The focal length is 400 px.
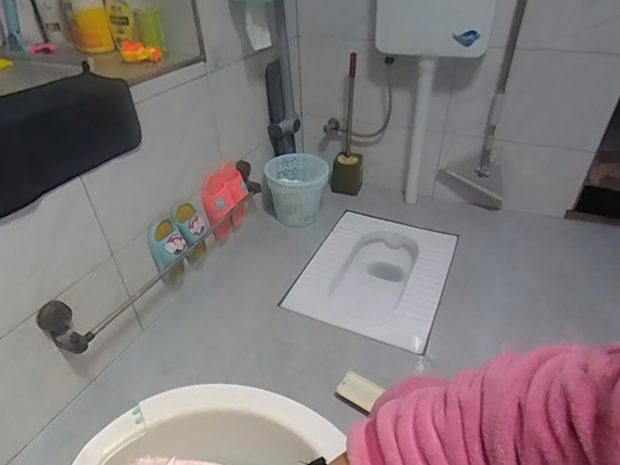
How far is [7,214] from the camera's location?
2.336 feet

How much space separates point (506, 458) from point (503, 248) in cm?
127.2

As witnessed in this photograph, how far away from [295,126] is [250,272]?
0.58m

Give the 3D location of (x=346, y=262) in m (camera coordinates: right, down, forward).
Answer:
(0.126, 0.105, 1.385)

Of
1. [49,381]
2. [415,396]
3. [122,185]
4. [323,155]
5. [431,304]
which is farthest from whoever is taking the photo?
[323,155]

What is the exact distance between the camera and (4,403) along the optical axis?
0.79 m

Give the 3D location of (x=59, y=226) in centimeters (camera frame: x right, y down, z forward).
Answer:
(-50.3, -1.1, 80.1)

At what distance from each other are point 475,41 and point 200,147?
0.83m

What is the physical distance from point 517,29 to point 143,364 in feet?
4.48

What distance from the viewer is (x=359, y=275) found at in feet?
4.53

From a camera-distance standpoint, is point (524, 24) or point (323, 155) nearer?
point (524, 24)

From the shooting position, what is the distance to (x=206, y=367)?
3.324 feet

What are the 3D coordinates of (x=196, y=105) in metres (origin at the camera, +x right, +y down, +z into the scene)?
(-0.323, -0.361, 1.139)

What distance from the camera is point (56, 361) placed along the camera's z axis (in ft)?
2.83

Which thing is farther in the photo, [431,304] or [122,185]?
[431,304]

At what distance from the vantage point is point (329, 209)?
167.9 cm

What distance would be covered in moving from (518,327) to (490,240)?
344 mm

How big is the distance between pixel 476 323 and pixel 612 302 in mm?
431

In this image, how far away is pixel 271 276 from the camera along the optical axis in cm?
134.5

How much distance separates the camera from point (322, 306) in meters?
1.17

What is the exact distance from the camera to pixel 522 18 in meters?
1.09

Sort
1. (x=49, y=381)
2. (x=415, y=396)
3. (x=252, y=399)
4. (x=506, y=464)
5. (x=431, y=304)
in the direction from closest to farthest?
1. (x=506, y=464)
2. (x=415, y=396)
3. (x=252, y=399)
4. (x=49, y=381)
5. (x=431, y=304)

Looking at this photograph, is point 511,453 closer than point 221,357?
Yes
